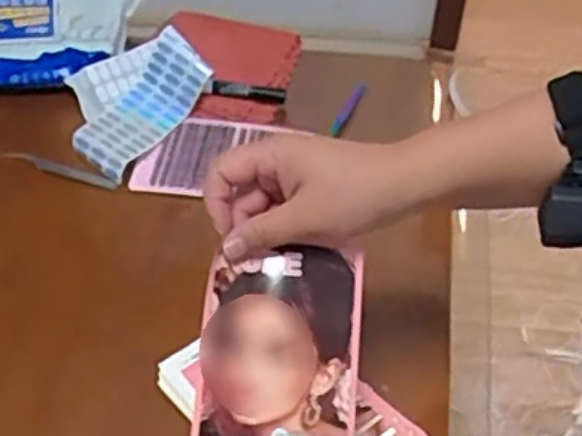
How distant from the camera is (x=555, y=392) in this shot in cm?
158.0

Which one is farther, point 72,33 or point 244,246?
point 72,33

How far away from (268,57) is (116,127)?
0.19 meters

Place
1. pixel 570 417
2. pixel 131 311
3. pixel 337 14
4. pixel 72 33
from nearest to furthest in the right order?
pixel 131 311 < pixel 72 33 < pixel 570 417 < pixel 337 14

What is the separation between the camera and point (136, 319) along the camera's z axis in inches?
28.62

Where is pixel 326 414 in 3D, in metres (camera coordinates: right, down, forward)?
(0.022, 0.122, 0.512)

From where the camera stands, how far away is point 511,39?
2.34m

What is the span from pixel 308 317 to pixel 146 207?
0.33m

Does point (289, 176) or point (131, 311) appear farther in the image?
point (131, 311)

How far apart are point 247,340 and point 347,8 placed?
71.53 inches

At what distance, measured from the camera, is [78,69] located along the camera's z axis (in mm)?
888

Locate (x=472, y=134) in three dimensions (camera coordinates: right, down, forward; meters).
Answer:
(0.111, -0.051, 0.513)

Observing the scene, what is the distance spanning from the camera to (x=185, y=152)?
2.783ft

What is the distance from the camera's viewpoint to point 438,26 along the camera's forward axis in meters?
1.94

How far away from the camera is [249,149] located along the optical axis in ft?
1.72

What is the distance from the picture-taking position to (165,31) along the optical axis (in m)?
0.88

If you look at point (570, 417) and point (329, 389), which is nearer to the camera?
point (329, 389)

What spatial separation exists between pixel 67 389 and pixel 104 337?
5.5 centimetres

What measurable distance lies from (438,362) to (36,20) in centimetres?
57.4

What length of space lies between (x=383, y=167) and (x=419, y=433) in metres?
0.24

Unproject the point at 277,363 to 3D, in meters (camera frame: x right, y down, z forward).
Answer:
(-0.008, 0.090, 0.511)

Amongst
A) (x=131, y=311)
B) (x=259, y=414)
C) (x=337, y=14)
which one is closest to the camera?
(x=259, y=414)

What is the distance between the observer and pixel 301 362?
51.6 cm
